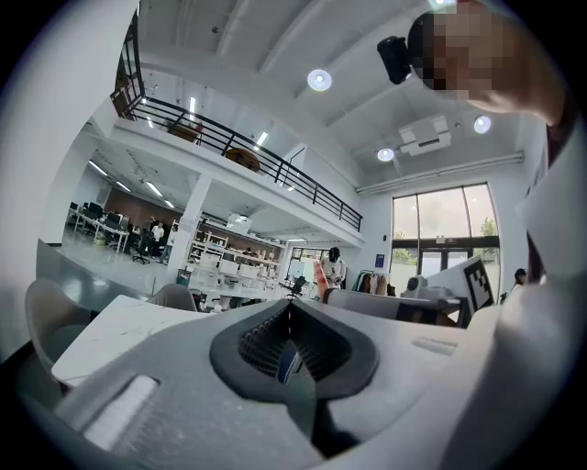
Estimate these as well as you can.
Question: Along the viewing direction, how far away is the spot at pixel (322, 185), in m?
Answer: 4.461 m

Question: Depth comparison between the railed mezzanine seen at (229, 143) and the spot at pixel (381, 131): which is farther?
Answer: The spot at pixel (381, 131)

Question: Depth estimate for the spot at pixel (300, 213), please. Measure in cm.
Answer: 344.5 cm

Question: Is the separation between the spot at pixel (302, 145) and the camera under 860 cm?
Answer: Yep

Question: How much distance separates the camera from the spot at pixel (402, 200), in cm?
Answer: 462.0 cm

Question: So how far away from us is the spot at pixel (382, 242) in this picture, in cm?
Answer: 456.9 cm

